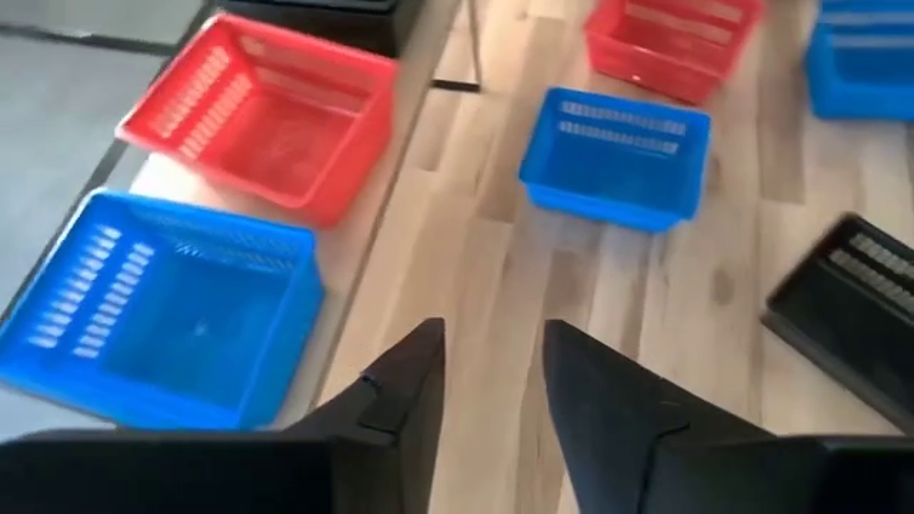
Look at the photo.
Question: Would the red basket at x=264, y=109 sit on the left once the photo is rotated through 180 degrees?
Answer: no

Question: Which way does the blue basket at x=153, y=334 travel if it's shoved inward, toward the photo's middle, right or left?
Answer: right

Question: If you ran np.flipud on the photo, which side would the red basket at x=264, y=109 appear on, right or left?
Answer: left

